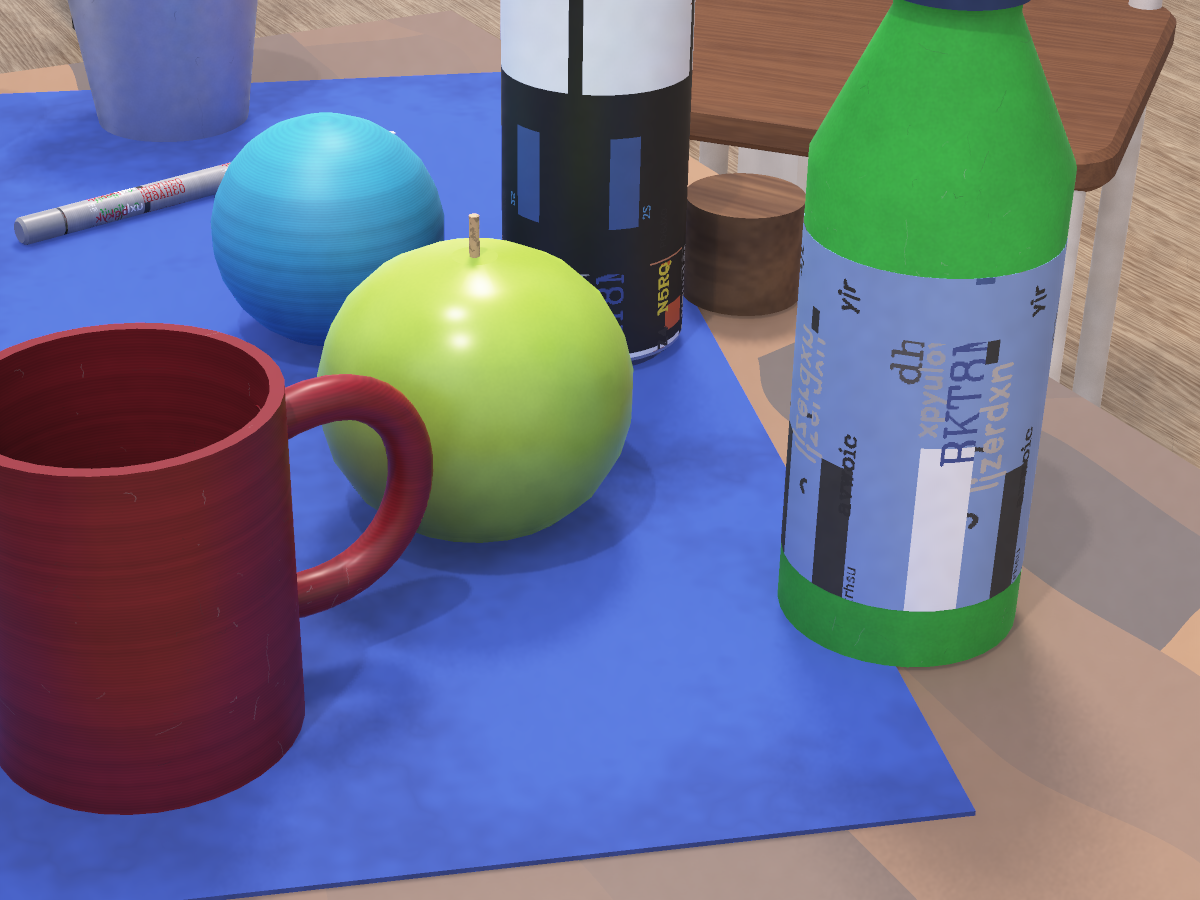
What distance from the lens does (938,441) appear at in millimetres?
430

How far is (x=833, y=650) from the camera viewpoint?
463mm

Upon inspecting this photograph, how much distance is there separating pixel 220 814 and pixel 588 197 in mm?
217

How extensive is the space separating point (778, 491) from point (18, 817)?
21.1 cm

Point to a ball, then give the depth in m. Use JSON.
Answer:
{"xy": [318, 218], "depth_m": 0.554}

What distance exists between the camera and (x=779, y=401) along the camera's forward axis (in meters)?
0.574

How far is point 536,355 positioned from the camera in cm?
46.3

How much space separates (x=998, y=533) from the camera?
1.469ft

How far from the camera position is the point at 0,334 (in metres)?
0.600

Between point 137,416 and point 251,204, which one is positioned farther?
point 251,204

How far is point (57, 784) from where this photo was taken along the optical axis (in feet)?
1.337

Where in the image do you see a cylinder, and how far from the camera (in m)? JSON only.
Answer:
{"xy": [743, 244], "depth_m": 0.609}

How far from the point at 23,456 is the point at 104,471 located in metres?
0.060

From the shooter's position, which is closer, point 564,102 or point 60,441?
point 60,441

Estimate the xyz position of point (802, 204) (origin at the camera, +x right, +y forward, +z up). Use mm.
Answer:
(61, 615, 74)

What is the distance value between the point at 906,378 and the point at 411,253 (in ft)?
0.425

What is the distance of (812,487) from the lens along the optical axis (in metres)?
0.451

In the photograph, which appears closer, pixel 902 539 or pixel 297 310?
pixel 902 539

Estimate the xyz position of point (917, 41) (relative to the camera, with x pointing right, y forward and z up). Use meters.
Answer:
(0.063, 0.406, 0.081)
